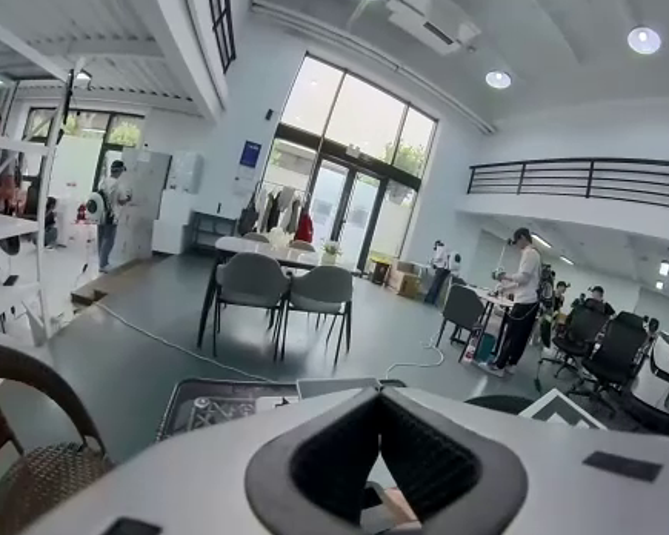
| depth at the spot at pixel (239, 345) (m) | 1.79 |
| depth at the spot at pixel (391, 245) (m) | 5.43 |
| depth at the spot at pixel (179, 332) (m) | 1.70 |
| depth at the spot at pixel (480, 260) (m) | 5.58 |
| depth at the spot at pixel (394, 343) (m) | 2.45 |
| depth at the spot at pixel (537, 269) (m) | 1.87 |
